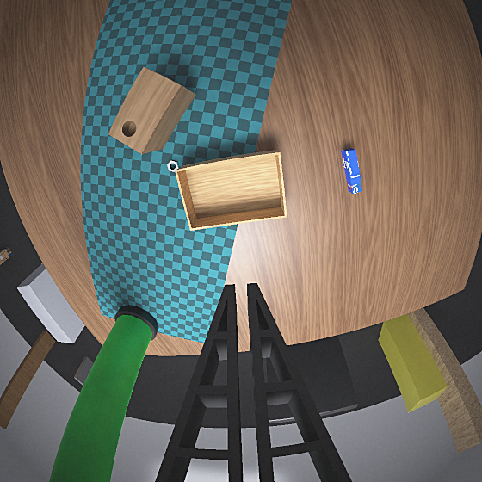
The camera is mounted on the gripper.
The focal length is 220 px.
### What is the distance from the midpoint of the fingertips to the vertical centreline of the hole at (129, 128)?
14.2 cm

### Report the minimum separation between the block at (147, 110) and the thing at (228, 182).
3.4 cm

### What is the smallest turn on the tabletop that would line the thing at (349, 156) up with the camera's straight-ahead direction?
23°

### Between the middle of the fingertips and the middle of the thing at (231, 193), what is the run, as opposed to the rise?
1.7 cm

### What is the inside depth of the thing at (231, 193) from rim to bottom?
3.1 cm

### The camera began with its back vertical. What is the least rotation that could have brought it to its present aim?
62°

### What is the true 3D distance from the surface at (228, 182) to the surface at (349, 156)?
15.0 cm

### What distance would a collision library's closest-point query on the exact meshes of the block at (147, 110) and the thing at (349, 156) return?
18.4 cm

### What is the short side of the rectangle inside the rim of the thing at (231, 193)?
6.9 cm

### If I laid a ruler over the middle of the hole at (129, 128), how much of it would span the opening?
1.7 cm

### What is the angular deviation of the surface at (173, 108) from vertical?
0°

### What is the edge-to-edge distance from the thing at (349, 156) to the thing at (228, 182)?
8.0 cm

